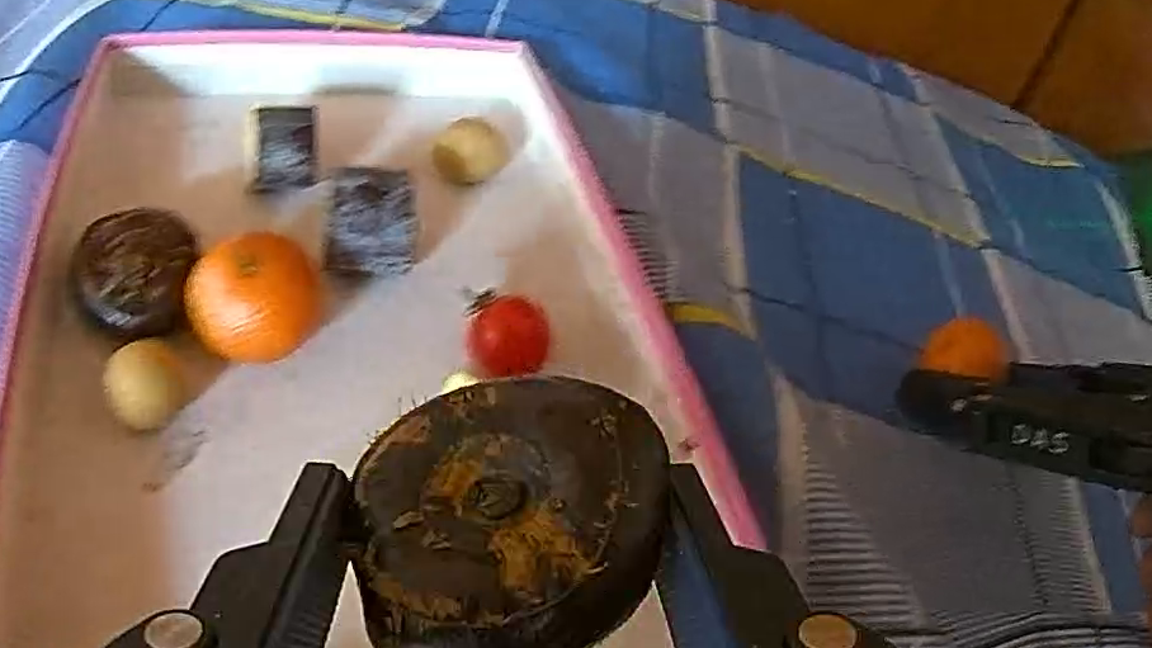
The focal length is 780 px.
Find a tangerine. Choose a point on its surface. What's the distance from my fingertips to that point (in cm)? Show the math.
Where the fingertips would meet: pixel (493, 478), depth ≈ 13.1 cm
Tangerine: pixel (251, 293), depth ≈ 20.6 cm
Forward = object depth - fingertip depth = 20.6 - 13.1 = 7.5 cm
Right of the fingertips ≈ -6.6 cm
Down from the fingertips ≈ -3.0 cm
Distance = √(forward² + right² + down²) = √(7.5² + (-6.6)² + (-3.0)²) = 10.4 cm
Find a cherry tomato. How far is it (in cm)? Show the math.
Position in the image: (505, 329)
Opposite edges: (467, 335), (549, 335)
Size in the image = 549 - 467 = 82 px
True size ≈ 2.5 cm
Distance from the camera = focal length · true size / size in the image = 780 · 2.5 / 82 = 23.8 cm
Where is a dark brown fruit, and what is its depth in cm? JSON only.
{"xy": [132, 259], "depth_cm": 21.5}
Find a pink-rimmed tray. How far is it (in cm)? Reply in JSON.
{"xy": [104, 529], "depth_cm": 17.8}
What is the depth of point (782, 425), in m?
0.233
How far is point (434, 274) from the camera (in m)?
0.270
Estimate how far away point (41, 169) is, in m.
0.256
